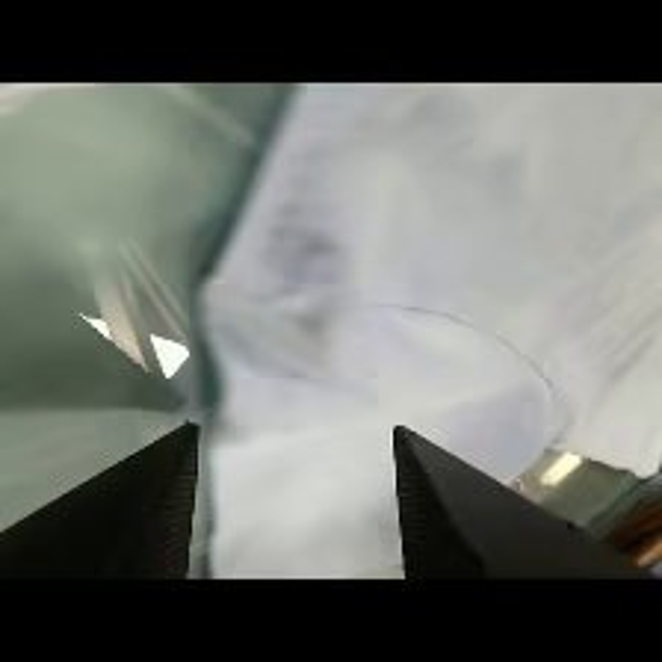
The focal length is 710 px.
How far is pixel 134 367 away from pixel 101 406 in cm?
1.2

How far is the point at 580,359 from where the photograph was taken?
13.00 inches

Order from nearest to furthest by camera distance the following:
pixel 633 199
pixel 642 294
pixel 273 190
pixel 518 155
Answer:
1. pixel 273 190
2. pixel 518 155
3. pixel 633 199
4. pixel 642 294

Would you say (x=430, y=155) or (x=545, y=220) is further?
(x=545, y=220)

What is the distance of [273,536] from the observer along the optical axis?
25.8cm

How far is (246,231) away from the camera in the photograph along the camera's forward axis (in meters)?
0.147

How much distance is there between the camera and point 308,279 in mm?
170

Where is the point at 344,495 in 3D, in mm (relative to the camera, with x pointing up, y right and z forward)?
(-58, 14, 271)

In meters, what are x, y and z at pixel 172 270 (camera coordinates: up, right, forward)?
(0.014, -0.027, 0.142)

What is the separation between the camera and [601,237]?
0.255 meters

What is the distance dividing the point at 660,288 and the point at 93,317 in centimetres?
28.3

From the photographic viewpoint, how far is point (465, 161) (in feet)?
0.573

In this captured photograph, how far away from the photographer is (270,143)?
135 millimetres

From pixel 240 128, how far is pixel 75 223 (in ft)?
0.111

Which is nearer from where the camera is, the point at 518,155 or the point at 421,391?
the point at 518,155

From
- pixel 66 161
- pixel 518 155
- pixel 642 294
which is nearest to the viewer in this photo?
pixel 66 161

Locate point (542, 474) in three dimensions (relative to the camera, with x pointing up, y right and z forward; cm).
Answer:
(-8.1, 14.3, 43.5)

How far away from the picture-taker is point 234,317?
164 millimetres

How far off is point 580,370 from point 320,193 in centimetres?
23.3

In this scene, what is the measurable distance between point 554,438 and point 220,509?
0.772 feet

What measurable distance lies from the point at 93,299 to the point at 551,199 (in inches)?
5.68

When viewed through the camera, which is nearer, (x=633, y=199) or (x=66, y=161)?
(x=66, y=161)

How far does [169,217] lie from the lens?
0.132 meters
